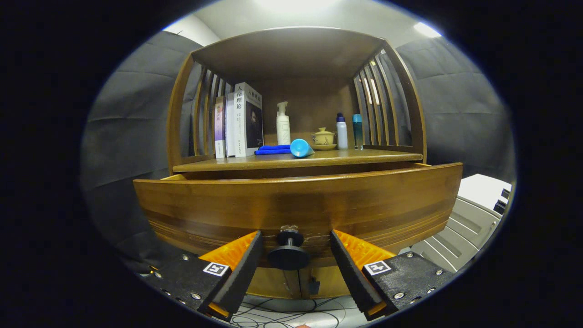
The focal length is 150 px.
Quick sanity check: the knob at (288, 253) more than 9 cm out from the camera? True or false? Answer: true
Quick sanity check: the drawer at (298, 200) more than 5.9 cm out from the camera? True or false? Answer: true
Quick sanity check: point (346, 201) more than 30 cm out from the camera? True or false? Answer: false
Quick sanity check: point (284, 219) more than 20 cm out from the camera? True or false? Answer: false
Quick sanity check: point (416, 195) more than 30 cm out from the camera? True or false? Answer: false
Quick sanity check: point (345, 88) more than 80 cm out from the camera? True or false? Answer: false
